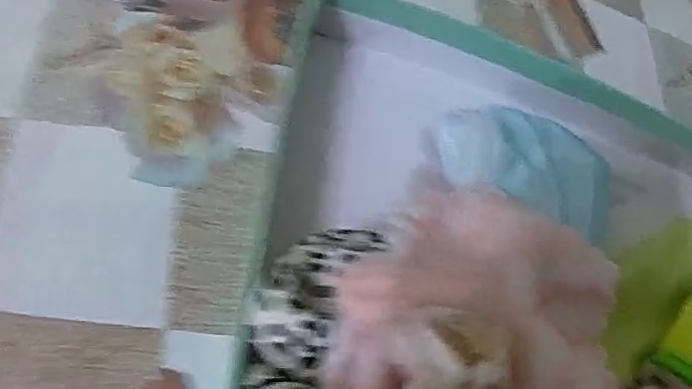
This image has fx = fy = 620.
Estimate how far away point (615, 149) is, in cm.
28.0
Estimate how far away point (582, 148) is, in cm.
23.9
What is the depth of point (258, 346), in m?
0.16
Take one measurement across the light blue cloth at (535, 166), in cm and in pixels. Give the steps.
Physical span: about 7.5 cm
Edges: (435, 125), (609, 197)
Span in the image = sqrt((609 - 435)^2 + (197 - 125)^2) = 188 px
